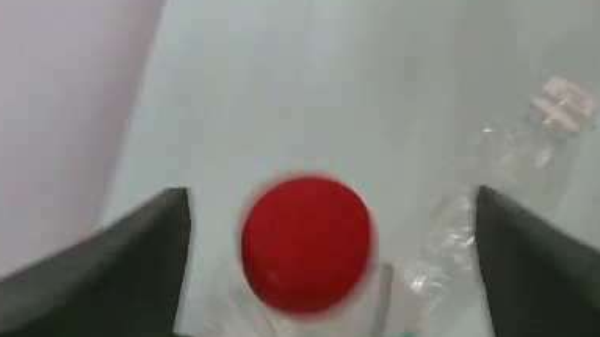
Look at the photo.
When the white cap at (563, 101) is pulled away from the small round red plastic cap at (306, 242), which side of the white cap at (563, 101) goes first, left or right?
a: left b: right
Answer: b
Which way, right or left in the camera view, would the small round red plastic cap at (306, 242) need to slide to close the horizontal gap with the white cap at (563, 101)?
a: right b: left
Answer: a
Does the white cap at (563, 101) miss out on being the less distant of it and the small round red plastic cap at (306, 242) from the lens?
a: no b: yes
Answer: b
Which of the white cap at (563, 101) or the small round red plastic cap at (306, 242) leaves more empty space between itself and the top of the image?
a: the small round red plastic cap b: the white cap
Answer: a
